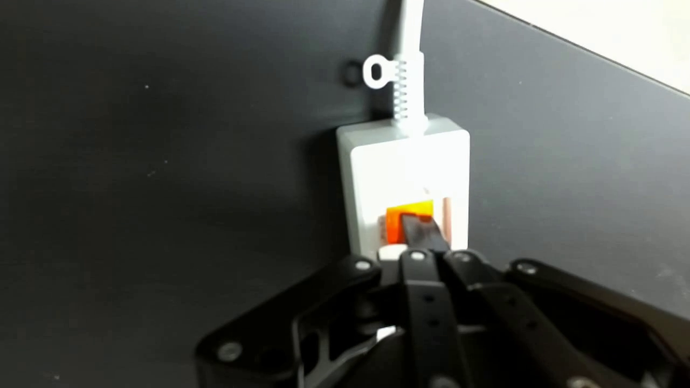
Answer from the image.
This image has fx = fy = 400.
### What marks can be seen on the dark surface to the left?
There are a few tiny pale specks scattered on it.

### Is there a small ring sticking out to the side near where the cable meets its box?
Yes, a small white ring

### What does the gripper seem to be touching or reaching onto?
An orange part on a white box

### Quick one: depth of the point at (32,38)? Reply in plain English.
The camera is 6.0 inches from the point at (32,38).

